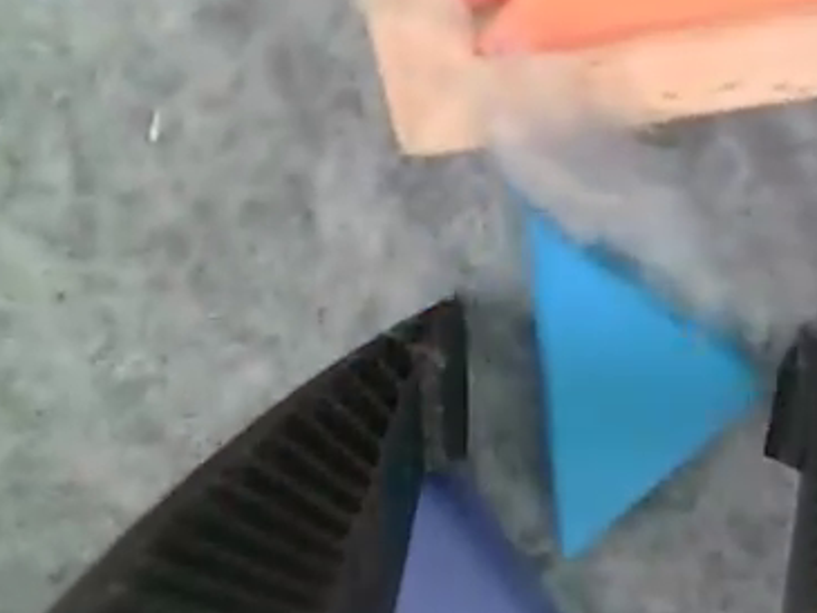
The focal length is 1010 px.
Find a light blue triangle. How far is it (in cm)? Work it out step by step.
Pixel: (643, 383)
Edge pixels: (544, 382), (744, 361)
Apparent size = sqrt((744 - 544)**2 + (382 - 361)**2) = 201 px
Real size ~ 2.4 cm
Distance = focal length * real size / apparent size = 1010 * 2.4 / 201 = 12.1 cm
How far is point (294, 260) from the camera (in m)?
0.12
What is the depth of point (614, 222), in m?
0.12
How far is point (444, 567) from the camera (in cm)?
13.1
